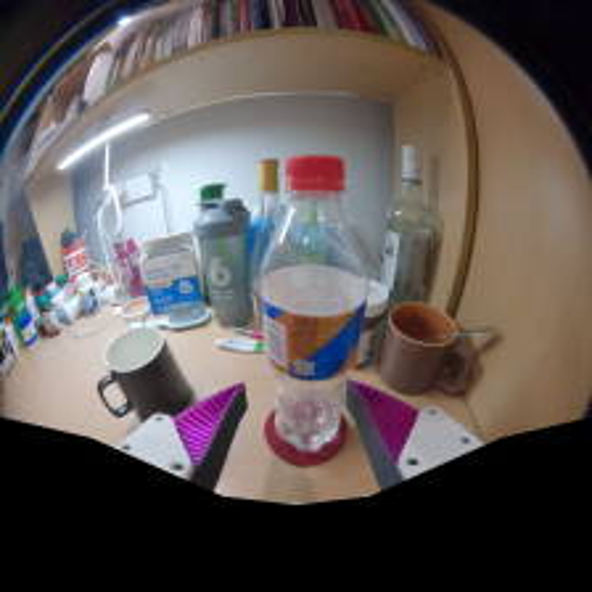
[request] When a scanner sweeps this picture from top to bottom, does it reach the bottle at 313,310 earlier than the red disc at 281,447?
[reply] yes
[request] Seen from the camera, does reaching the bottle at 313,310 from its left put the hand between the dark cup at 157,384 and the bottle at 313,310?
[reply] yes
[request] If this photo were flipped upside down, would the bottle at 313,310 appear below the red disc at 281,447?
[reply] yes
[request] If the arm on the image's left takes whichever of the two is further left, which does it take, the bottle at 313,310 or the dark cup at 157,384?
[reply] the dark cup
